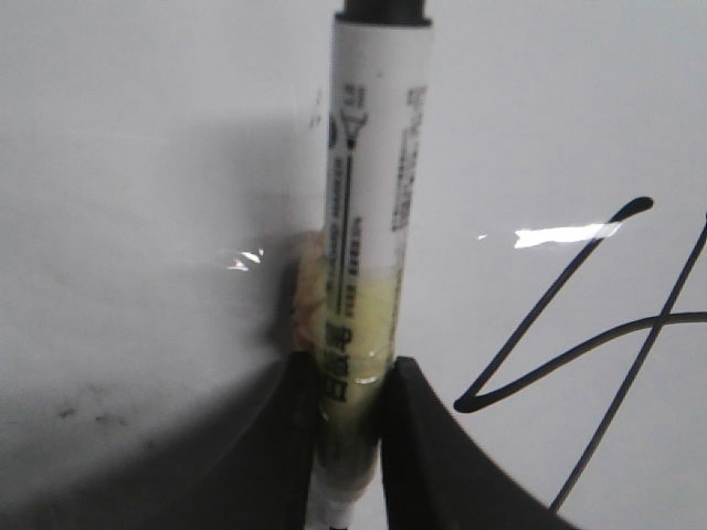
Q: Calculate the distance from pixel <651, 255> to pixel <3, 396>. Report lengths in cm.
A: 17.2
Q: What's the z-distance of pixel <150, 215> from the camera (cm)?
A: 11.4
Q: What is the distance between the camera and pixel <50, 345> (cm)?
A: 11.2
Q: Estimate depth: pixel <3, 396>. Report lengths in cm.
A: 11.1
